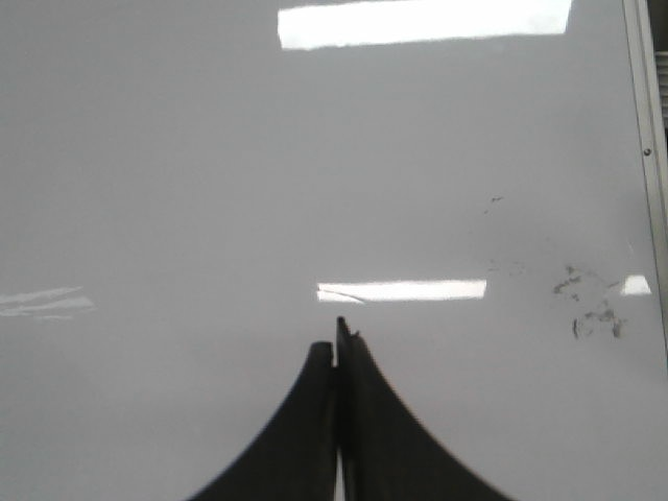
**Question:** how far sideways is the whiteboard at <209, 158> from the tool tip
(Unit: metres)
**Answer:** Roughly 0.103 metres left.

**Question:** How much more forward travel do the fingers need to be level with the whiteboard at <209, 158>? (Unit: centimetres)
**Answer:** It's 32.4 centimetres.

